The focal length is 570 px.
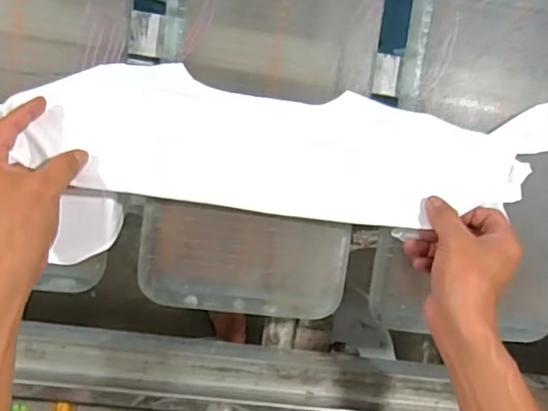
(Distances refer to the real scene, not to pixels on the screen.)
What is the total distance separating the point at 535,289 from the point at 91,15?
19.95 inches

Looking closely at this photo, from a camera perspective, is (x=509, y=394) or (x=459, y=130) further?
(x=459, y=130)

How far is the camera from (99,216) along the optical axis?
0.526 metres

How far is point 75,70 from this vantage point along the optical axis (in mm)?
513

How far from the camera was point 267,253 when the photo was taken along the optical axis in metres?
0.547

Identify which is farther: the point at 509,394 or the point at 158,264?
the point at 158,264

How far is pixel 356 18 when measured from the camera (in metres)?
0.526

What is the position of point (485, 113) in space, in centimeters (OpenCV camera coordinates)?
(20.4, -8.9, 54.7)

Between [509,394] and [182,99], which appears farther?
[182,99]

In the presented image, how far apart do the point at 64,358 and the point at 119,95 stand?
251 millimetres

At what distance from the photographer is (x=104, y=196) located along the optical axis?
0.527 m

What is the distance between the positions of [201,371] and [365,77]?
32.0 cm

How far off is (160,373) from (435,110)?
0.363 m

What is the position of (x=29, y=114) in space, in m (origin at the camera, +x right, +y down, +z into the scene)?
(-0.204, -0.076, 0.475)

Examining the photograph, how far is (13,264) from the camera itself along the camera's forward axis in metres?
0.415

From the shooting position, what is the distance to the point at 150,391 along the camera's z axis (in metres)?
0.540

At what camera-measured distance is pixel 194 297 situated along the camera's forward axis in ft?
1.790

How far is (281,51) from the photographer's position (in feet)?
1.744

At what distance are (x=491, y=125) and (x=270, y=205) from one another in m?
0.227

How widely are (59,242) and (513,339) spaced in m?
0.458

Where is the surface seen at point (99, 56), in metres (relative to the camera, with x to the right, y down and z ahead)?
(-0.158, -0.134, 0.515)
